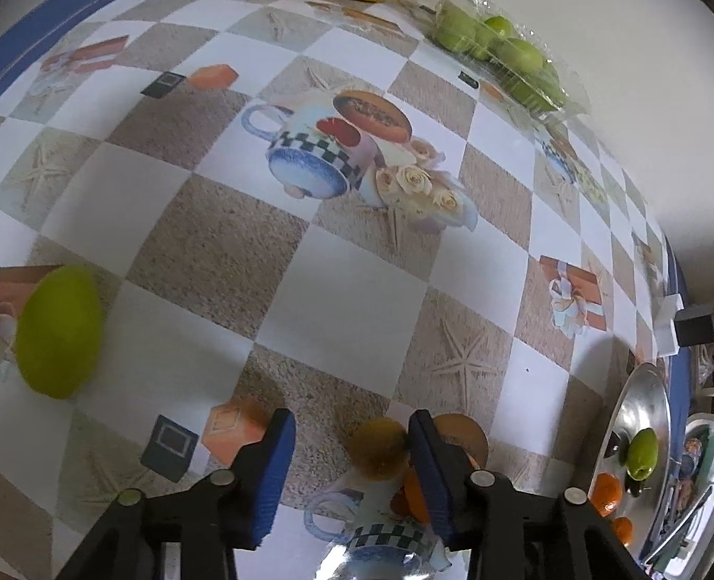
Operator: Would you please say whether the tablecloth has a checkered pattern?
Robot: Yes, it does.
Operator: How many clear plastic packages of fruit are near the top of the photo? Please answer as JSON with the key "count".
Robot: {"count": 1}
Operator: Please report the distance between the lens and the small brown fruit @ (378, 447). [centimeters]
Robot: 11.8
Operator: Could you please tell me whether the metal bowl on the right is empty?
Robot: No, the metal bowl has some fruit in it.
